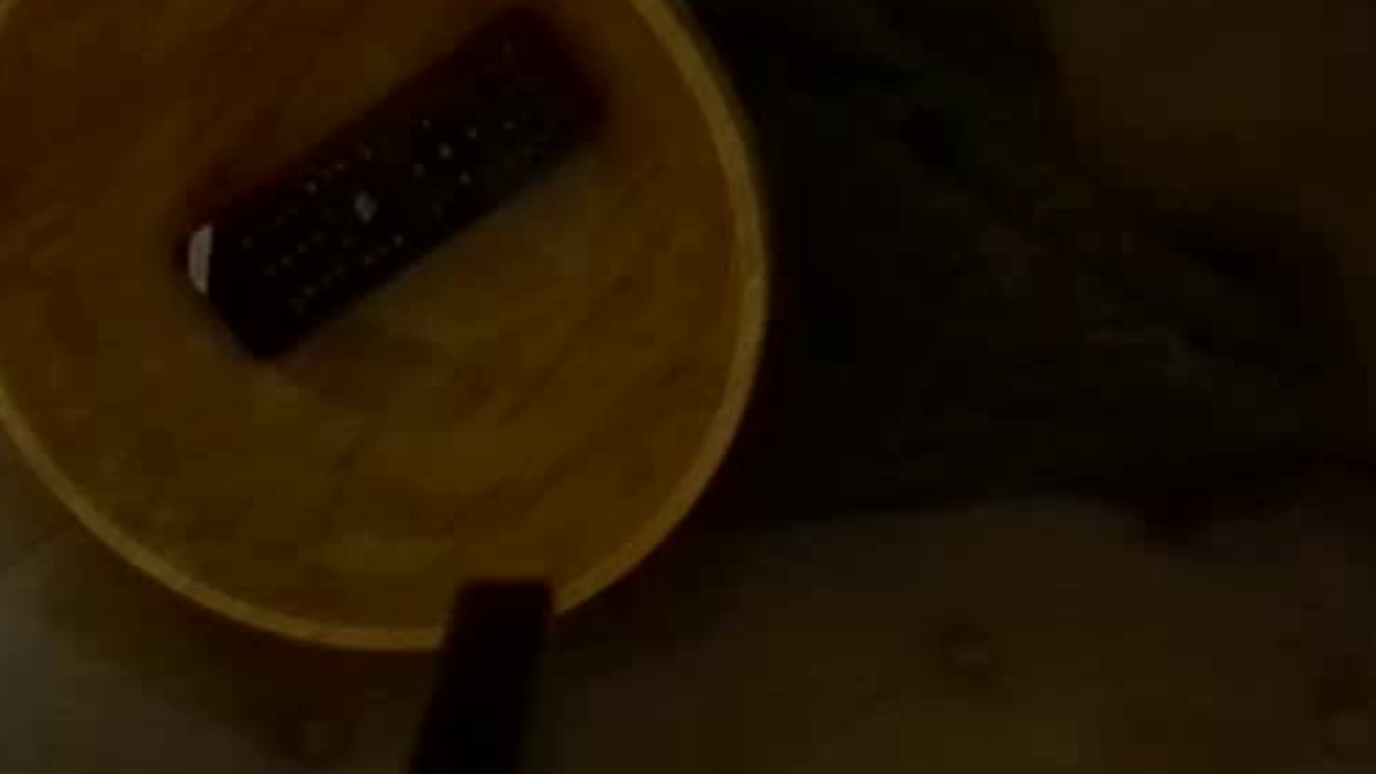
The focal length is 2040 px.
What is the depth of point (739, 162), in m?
0.645
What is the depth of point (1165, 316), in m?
0.769
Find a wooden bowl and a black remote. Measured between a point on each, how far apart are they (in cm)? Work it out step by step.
Wooden bowl: pixel (480, 432), depth ≈ 77.9 cm
Black remote: pixel (491, 112), depth ≈ 74.2 cm
Difference across the image ≈ 11.7 cm
Depth difference = 77.9 − 74.2 = 3.7 cm
Straight-line distance = √(difference across the image² + depth difference²) = √(11.7² + 3.7²) = 12.3 cm
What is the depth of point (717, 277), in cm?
70.5
